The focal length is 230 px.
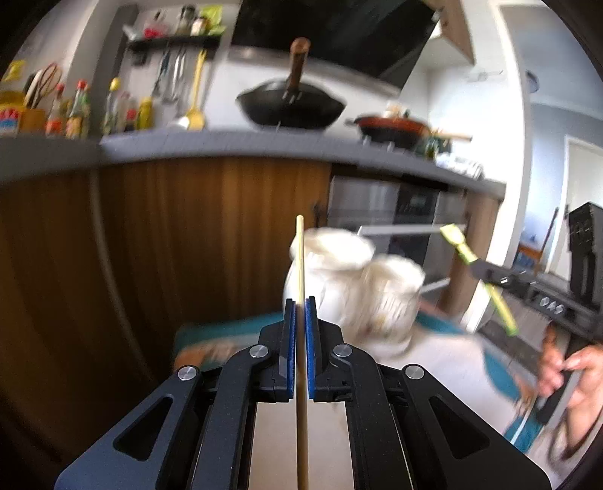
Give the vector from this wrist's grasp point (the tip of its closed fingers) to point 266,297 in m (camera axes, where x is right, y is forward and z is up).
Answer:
(-0.079, 0.375, -0.074)

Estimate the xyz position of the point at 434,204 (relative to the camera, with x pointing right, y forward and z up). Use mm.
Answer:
(405, 620, 137)

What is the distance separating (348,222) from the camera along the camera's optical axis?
0.52 metres

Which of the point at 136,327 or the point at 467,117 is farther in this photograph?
the point at 467,117

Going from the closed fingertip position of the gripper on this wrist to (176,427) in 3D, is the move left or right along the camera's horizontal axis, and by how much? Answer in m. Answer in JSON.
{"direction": "left", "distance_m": 0.034}

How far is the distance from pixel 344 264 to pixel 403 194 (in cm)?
44.7

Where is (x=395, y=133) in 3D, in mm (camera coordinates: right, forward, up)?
(342, 728, 423)

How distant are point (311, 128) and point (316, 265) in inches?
23.36

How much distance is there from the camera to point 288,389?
68mm

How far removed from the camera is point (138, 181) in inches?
12.48

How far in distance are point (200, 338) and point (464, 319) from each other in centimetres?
139.5

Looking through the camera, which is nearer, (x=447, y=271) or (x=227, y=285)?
(x=227, y=285)

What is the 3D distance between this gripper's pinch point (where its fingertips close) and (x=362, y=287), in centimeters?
10.5

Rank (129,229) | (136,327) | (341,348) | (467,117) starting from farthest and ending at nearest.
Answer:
(467,117)
(136,327)
(129,229)
(341,348)

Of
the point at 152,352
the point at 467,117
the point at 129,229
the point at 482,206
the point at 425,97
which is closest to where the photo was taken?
the point at 129,229

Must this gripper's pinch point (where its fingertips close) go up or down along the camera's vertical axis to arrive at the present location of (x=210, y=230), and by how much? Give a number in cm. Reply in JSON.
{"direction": "up", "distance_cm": 6.9}

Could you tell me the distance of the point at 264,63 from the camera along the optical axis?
0.75m

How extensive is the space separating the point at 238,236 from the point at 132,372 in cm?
40.4

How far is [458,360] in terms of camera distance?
25.7 cm

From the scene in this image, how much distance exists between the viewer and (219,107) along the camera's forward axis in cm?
76.8

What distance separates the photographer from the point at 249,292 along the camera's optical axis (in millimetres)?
484

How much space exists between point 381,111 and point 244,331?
4.066ft

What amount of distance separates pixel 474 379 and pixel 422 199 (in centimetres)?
50.6

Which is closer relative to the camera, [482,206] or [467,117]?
[482,206]

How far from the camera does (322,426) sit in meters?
0.18

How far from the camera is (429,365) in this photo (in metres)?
0.26

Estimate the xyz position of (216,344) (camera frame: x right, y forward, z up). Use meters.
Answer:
(-0.111, 0.270, -0.124)
